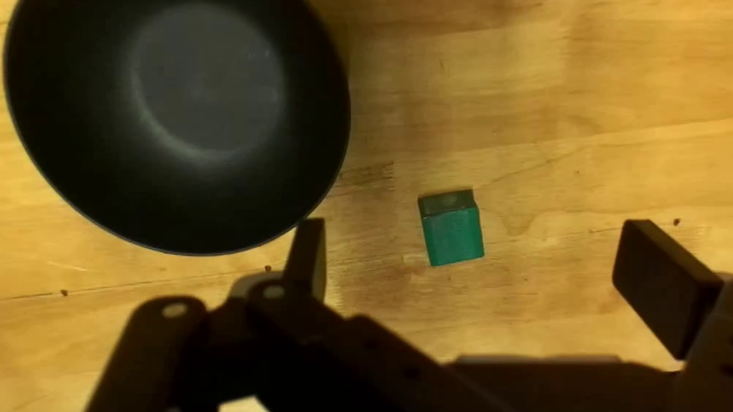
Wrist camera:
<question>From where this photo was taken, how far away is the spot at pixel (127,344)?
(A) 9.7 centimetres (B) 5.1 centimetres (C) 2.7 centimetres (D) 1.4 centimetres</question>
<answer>(A) 9.7 centimetres</answer>
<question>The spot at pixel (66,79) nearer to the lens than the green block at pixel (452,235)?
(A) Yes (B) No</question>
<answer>(A) Yes</answer>
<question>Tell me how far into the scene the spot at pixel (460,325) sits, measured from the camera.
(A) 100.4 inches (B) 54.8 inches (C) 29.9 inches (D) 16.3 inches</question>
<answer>(D) 16.3 inches</answer>
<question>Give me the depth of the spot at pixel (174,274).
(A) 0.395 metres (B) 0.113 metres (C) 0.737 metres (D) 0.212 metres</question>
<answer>(A) 0.395 metres</answer>
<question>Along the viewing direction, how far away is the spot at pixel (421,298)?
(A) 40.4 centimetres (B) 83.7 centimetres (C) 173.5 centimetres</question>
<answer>(A) 40.4 centimetres</answer>
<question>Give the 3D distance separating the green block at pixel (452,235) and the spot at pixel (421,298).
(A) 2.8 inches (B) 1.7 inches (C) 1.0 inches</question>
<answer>(A) 2.8 inches</answer>
